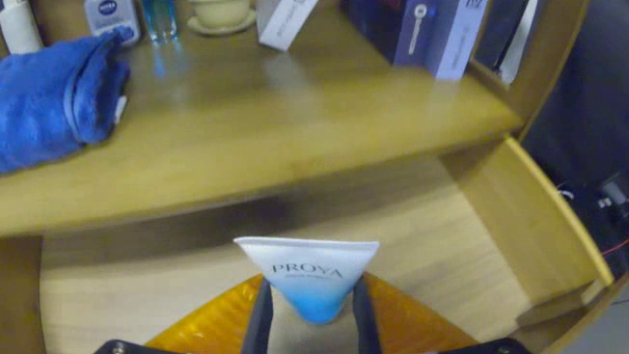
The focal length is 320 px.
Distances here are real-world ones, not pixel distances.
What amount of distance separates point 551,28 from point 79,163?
0.40 meters

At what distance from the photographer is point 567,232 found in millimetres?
196

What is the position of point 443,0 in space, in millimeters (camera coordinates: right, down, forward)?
(118, -183, 228)

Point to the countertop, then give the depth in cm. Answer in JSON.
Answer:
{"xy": [232, 128], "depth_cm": 21.8}

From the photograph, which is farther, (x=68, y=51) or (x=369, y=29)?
(x=369, y=29)

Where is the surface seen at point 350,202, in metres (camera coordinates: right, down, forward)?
(0.036, 0.029, 0.312)

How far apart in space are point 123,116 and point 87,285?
194 mm

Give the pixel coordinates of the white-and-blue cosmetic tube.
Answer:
(309, 275)

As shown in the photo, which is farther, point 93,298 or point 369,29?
point 369,29

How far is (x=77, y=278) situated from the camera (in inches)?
9.39

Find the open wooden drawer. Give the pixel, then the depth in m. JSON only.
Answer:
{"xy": [154, 273], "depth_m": 0.255}

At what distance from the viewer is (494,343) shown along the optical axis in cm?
6.8

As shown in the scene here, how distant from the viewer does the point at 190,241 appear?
0.28 metres

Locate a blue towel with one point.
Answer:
(31, 103)

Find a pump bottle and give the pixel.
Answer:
(16, 16)

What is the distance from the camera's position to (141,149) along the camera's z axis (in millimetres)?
201

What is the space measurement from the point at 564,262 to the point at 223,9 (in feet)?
1.46

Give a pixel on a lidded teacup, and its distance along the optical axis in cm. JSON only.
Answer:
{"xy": [220, 5], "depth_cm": 28.7}

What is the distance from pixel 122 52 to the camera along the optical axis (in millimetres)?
313

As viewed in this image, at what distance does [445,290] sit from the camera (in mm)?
253

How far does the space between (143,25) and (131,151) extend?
0.27 m

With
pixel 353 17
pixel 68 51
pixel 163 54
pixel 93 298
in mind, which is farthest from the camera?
pixel 353 17

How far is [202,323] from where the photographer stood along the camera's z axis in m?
0.10
